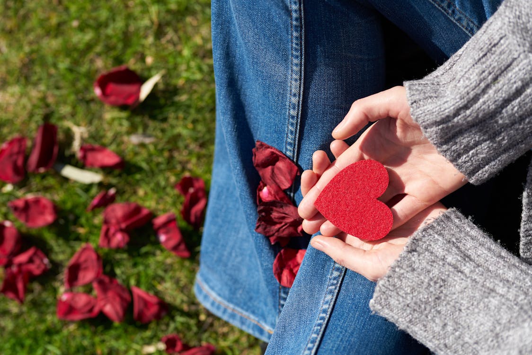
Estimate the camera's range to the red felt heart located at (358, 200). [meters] Approx. 0.574 meters
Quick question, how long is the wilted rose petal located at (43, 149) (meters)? Approx. 0.067 meters
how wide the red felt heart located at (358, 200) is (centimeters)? Approx. 6.8 centimeters
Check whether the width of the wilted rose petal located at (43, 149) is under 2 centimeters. Nope
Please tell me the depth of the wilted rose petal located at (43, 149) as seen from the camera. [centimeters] Approx. 84.5 centimeters
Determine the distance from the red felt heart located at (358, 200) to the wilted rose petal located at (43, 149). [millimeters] Approx. 469 millimeters
